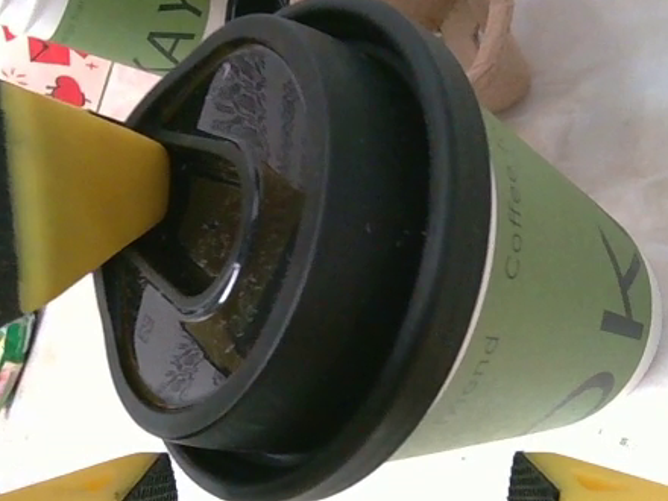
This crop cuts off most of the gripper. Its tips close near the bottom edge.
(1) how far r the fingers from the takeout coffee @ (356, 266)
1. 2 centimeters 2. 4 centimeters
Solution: 2. 4 centimeters
